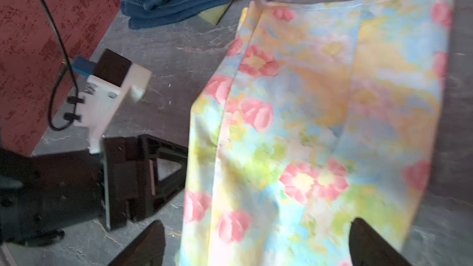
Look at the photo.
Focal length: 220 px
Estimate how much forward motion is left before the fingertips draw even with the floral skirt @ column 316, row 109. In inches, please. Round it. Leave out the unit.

5

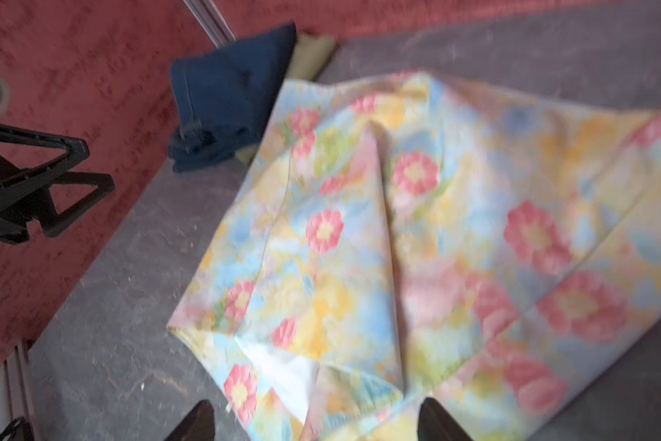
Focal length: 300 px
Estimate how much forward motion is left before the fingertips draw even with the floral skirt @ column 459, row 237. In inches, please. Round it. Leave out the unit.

7

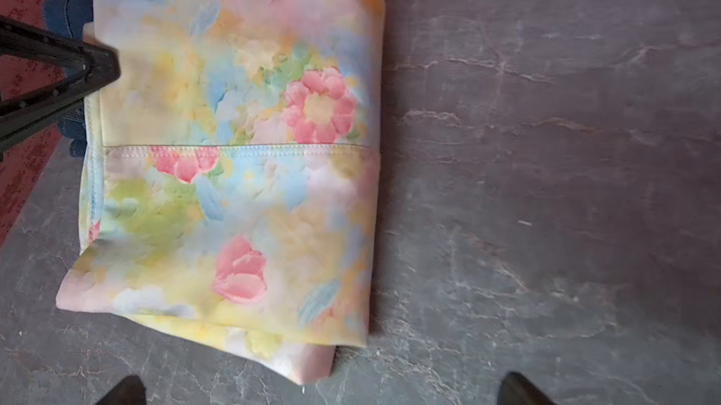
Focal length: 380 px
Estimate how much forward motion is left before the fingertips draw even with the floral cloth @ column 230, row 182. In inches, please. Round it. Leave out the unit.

6

